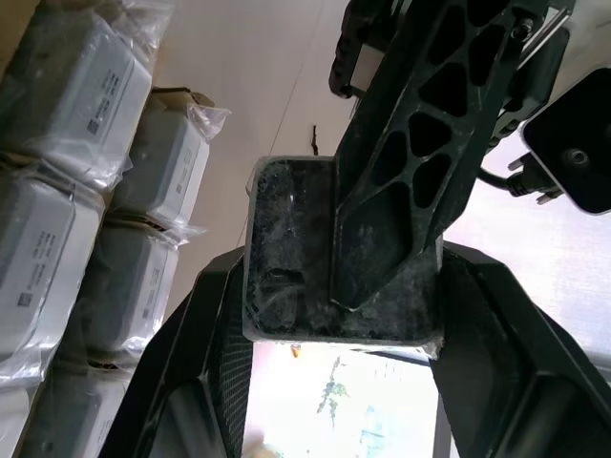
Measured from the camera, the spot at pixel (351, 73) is 12.1cm away.
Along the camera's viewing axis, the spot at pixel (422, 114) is 6.9cm out.
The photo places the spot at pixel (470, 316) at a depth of 7.0cm.
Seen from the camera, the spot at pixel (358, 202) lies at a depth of 7.3cm.
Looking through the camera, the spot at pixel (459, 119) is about 6.8cm away.
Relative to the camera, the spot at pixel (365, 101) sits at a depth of 7.4cm.
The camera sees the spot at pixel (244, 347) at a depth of 8.2cm.
